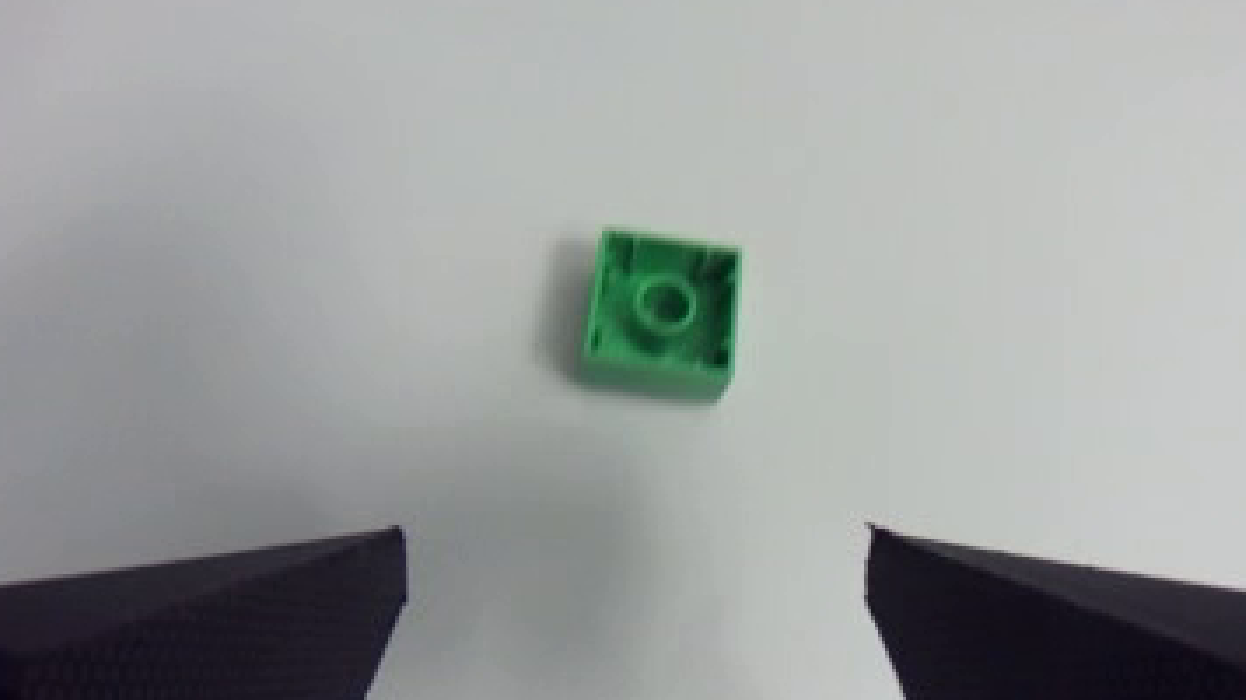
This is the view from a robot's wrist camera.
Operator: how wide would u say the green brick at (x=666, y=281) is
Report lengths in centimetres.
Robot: 3.3 centimetres
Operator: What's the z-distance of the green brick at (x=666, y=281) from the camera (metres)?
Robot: 0.174 metres
